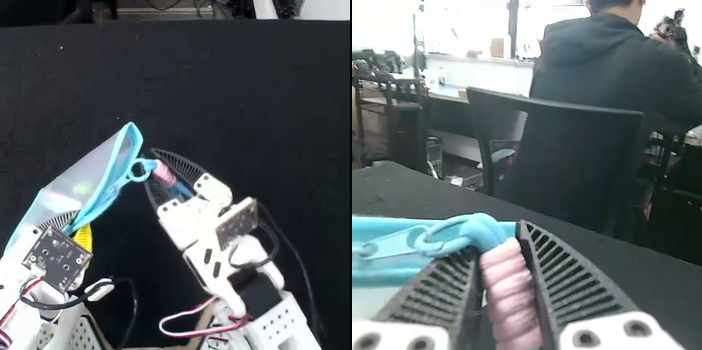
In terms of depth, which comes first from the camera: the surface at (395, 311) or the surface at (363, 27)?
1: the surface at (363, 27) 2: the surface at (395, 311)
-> 2
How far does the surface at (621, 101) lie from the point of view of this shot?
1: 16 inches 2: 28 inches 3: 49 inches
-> 2
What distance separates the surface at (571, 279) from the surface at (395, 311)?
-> 2 inches
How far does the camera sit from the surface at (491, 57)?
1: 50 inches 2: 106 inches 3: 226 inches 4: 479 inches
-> 2
